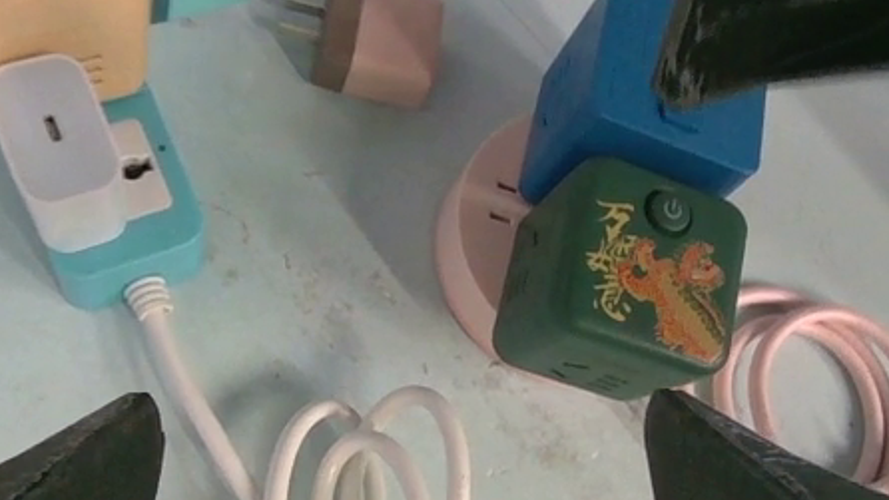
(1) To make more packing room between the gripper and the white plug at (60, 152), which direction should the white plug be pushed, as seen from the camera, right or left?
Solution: left
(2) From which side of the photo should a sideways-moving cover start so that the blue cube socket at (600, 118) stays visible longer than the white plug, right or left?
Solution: left
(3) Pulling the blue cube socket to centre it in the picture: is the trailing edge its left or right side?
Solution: right
